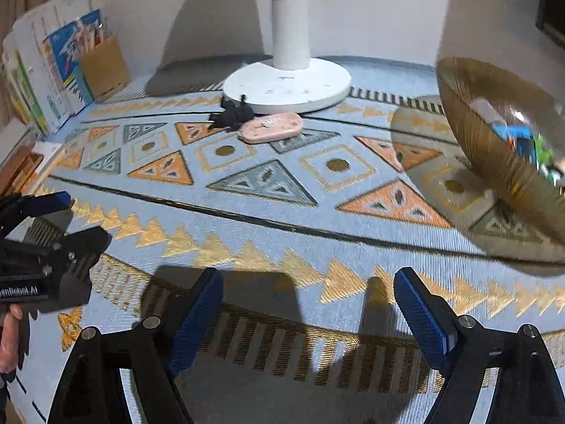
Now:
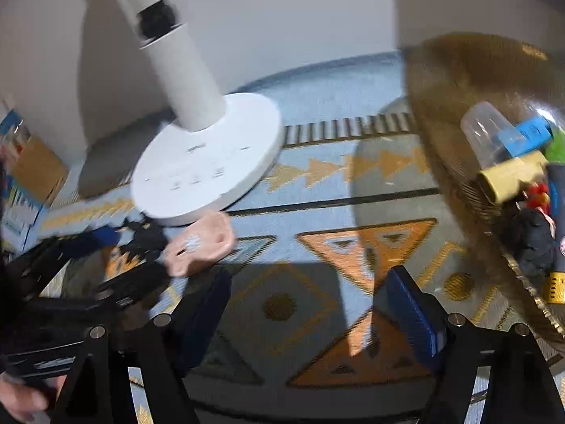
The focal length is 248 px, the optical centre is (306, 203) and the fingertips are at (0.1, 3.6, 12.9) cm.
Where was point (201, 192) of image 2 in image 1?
[290, 97]
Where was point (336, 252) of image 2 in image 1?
[378, 149]
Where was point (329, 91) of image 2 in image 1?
[383, 77]
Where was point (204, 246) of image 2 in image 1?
[280, 125]
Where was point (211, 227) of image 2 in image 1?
[287, 117]
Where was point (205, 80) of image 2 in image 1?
[303, 41]
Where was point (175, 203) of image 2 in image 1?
[267, 99]
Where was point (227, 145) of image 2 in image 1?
[312, 81]
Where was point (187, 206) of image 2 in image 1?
[278, 102]
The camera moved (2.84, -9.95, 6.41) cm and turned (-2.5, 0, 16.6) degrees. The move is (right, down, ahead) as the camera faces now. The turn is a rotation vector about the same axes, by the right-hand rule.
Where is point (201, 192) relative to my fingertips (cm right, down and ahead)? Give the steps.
Match in image 1: (290, 97)
Lens distortion: too large to triangulate
Estimated depth ≈ 16.4 cm
Right of the camera ≈ -7.4 cm
Down from the camera ≈ -0.7 cm
From the fingertips = (right, down, depth) - fingertips = (-7.4, -0.7, 16.4) - (0.1, 3.6, 12.9) = (-7.5, -4.3, 3.5) cm
Between the fingers? no
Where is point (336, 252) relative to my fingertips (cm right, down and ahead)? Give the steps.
Match in image 1: (378, 149)
Lens distortion: small
With the camera's turn undone = (378, 149) rotated by (2.5, 0, -16.6) degrees = (359, 119)
Disparity in y = 119 - 252 = -133 px
Pixels from centre = 119 - 203 = -84 px
Depth = (focal length · move down - pixels from centre · move ahead) / disparity = (248 · (-9.95) - (-84) · 6.41) / (-133) = (-2467.6 - (-538.44)) / (-133) = -1929.16 / (-133) = 14.5 cm
Right of the camera = (x - centre x) · depth / focal length = (336 - 306) · 14.5 / 248 = 1.8 cm
Down from the camera = (y - centre y) · depth / focal length = (252 - 203) · 14.5 / 248 = 2.9 cm
From the fingertips = (right, down, depth) - fingertips = (1.8, 2.9, 14.5) - (0.1, 3.6, 12.9) = (1.7, -0.7, 1.6) cm
Between the fingers? no
